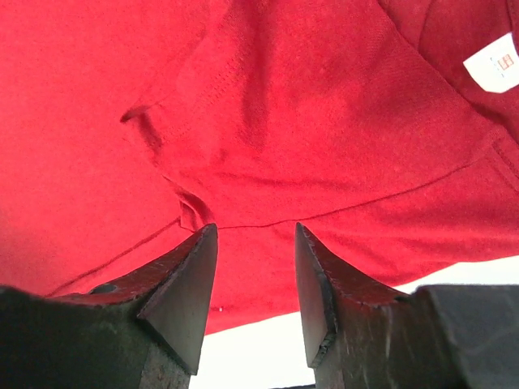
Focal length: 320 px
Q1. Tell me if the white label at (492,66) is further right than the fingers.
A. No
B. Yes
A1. B

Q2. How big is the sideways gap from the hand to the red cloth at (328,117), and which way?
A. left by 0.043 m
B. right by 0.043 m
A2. B

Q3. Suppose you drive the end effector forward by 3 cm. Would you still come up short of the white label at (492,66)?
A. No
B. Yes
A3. B

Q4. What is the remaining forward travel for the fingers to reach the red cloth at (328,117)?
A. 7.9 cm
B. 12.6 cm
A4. A

